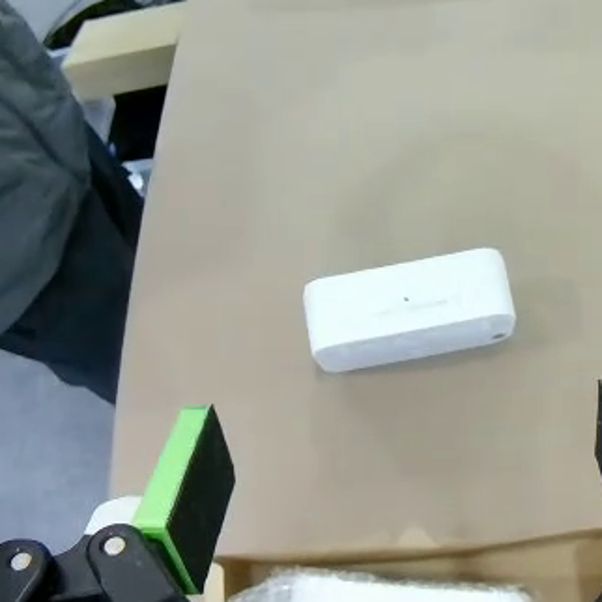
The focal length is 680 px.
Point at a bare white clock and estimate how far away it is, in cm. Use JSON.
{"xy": [412, 307], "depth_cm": 42.6}
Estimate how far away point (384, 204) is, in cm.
54.5
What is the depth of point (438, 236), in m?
0.53
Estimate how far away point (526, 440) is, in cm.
44.7
